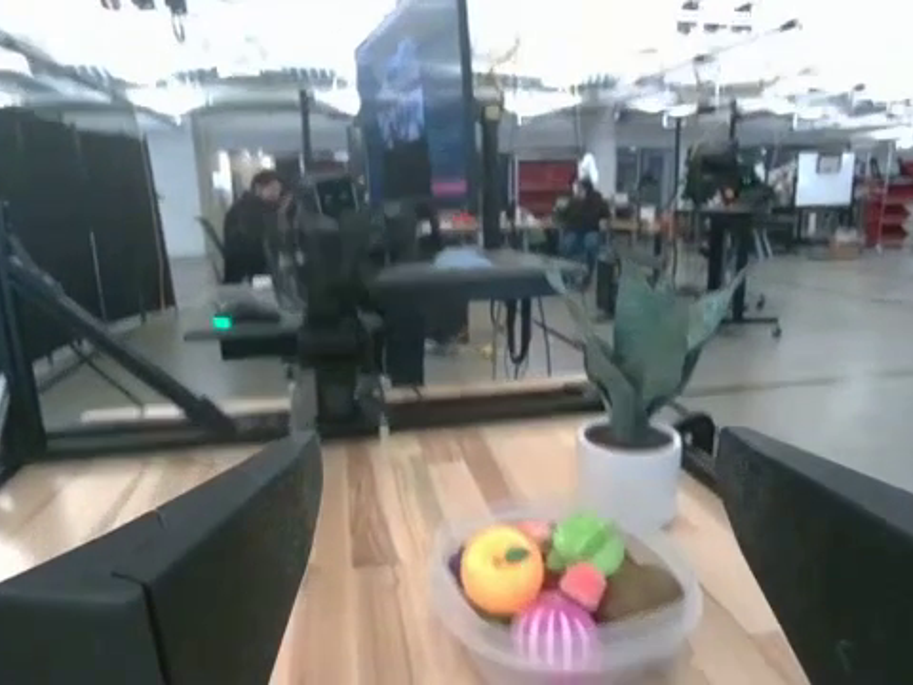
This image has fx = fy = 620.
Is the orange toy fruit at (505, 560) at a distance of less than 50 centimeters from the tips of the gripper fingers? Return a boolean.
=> true
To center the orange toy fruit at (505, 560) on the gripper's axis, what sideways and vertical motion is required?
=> 1.4 centimeters to the right / 20.0 centimeters down
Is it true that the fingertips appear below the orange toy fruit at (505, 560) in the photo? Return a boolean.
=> false
